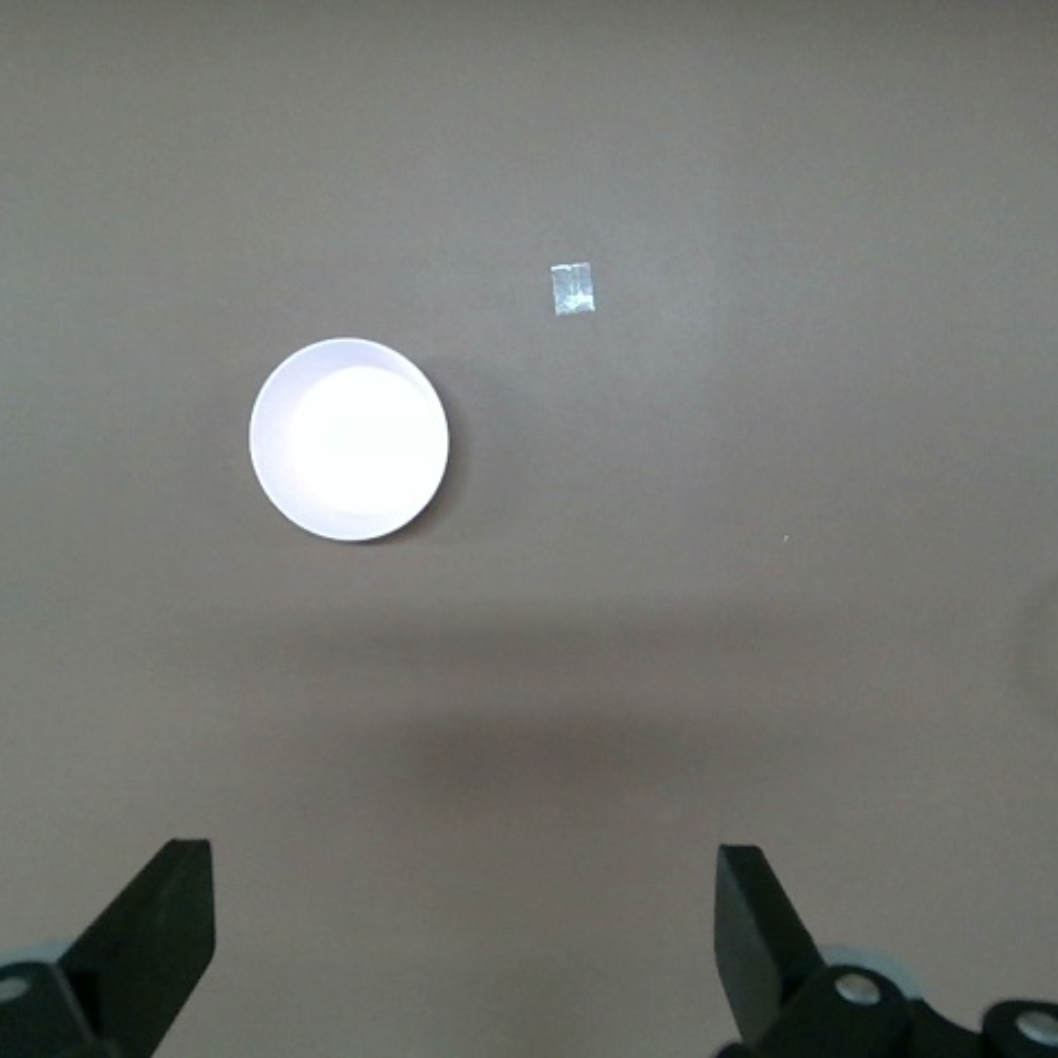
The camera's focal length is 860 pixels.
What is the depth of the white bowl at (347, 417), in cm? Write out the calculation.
Real size ≈ 12.4 cm
Opposite edges: (277, 368), (419, 509)
Apparent size = √((419 − 277)² + (509 − 368)²) = 200 px
Depth = focal length × real size ÷ apparent size = 860 × 12.4 ÷ 200 = 53.3 cm
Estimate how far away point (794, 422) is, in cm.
53.8
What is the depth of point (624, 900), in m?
0.581
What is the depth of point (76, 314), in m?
0.547
